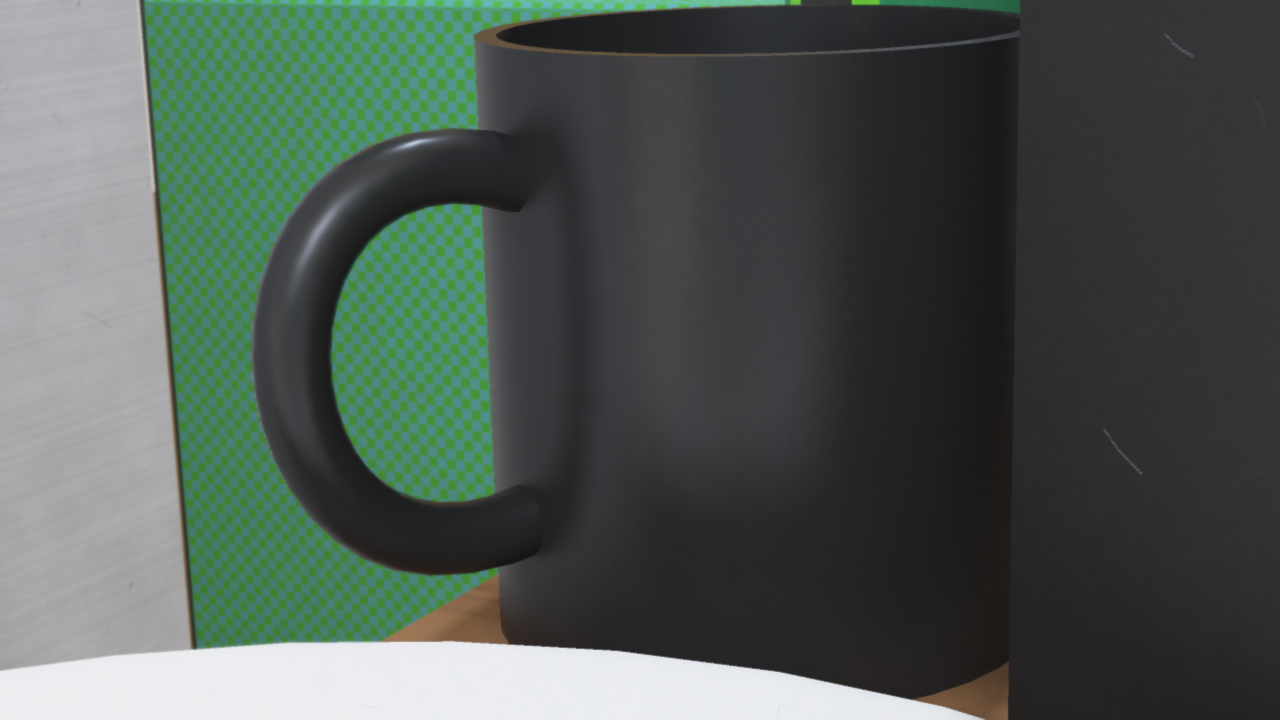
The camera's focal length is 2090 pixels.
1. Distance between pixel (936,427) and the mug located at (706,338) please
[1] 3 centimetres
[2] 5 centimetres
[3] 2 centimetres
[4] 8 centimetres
[1] 3 centimetres
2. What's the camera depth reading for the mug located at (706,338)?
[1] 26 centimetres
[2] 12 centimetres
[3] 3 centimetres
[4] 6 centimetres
[1] 26 centimetres
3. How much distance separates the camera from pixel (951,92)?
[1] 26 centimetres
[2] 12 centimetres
[1] 26 centimetres
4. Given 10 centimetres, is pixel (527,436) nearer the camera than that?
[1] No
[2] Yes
[1] No
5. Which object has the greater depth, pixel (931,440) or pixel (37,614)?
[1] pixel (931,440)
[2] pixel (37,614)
[2] pixel (37,614)
